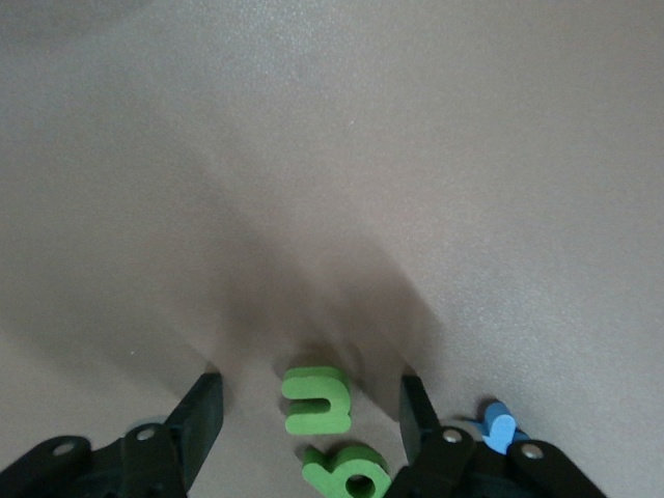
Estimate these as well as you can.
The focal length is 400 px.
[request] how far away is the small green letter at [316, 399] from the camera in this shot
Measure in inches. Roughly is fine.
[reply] 6
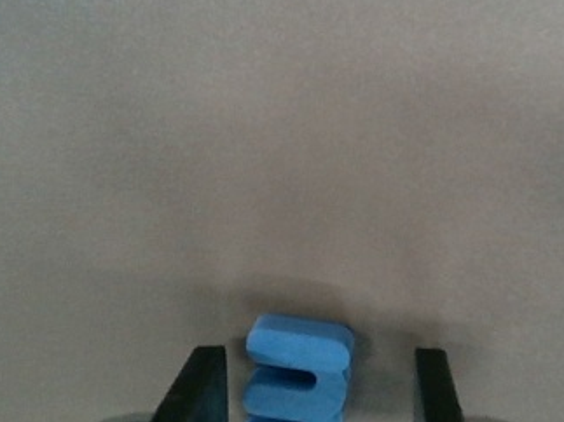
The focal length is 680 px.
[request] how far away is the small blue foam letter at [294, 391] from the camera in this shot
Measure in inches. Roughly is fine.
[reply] 6
